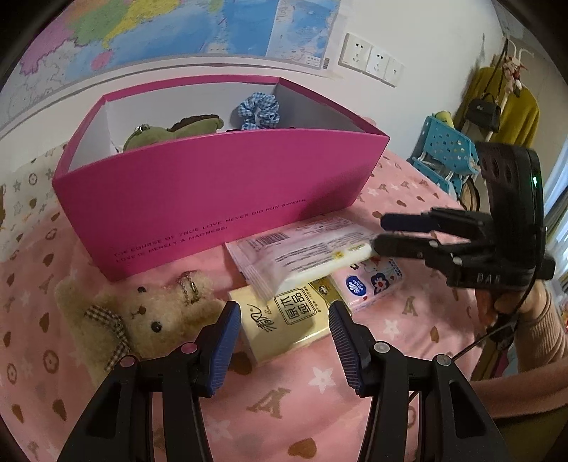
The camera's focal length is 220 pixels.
Measured from the camera, the closer of the beige teddy bear at pixel column 141, row 316 and the pink flowered tissue pack at pixel column 369, row 280 is the beige teddy bear.
The camera sees the spot at pixel column 310, row 398 at a depth of 12.1 centimeters.
In the comparison between the green plush at pixel column 170, row 131 and the pink box at pixel column 212, row 198, the closer to the camera is the pink box.
In camera coordinates, the blue crate at pixel column 443, row 152 has a depth of 65.4 centimeters.
